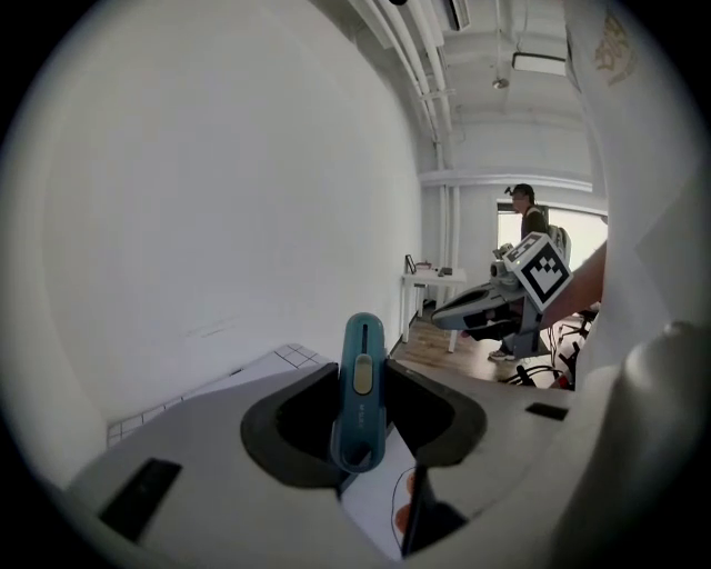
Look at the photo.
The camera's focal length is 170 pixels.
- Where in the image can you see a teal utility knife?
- (x=361, y=383)
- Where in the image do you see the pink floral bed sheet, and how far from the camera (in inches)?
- not in this picture
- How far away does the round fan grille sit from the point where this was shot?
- not in the image
